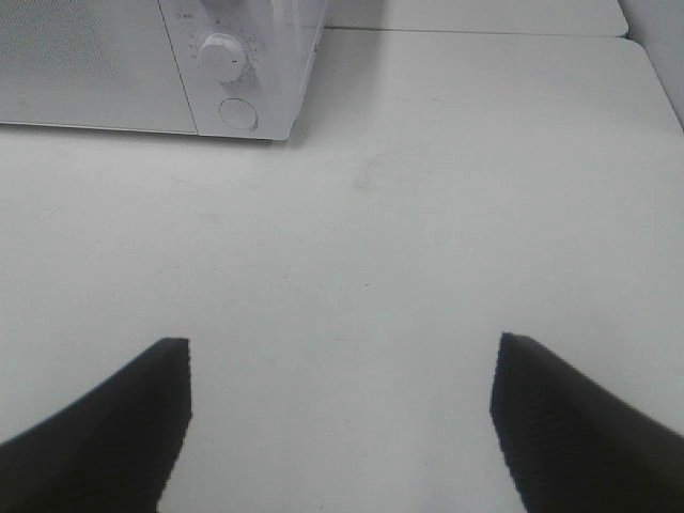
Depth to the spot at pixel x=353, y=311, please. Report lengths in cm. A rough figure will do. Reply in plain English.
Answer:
In camera coordinates, the spot at pixel x=353, y=311 has a depth of 42 centimetres.
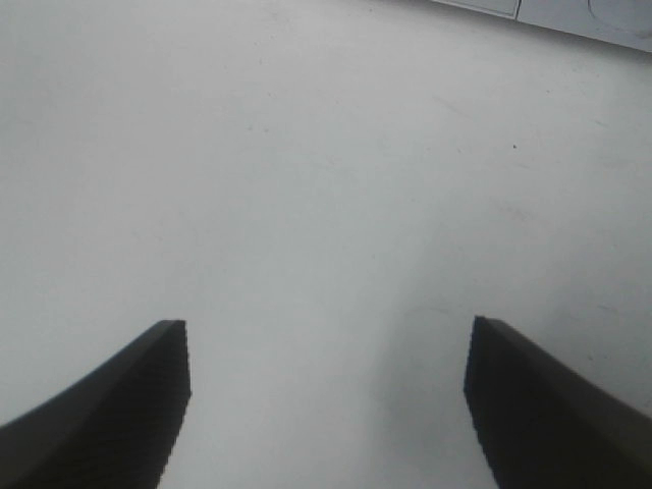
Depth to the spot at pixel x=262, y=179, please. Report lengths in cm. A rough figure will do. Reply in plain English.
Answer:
In camera coordinates, the spot at pixel x=262, y=179 has a depth of 28 centimetres.
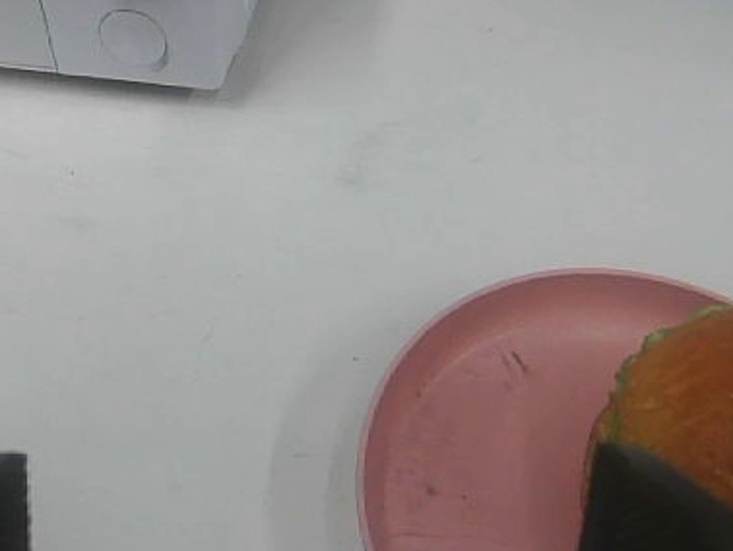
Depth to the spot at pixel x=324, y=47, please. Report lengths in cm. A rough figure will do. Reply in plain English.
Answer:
In camera coordinates, the spot at pixel x=324, y=47 has a depth of 57 centimetres.
